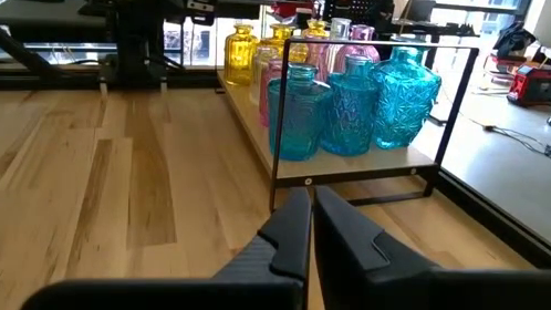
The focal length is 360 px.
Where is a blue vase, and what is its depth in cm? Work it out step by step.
Position in the image: (347, 135)
Edge pixels: (345, 155), (357, 55)
Size in pixels = √((357 − 345)² + (155 − 55)²) = 101 px
Physical size ≈ 11.2 cm
Distance = focal length × physical size / size in pixels = 360 × 11.2 / 101 = 39.9 cm
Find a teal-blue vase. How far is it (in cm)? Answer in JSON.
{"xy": [408, 84], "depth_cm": 39.6}
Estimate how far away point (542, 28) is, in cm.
452.2
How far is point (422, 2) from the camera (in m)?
3.28
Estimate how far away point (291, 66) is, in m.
0.37
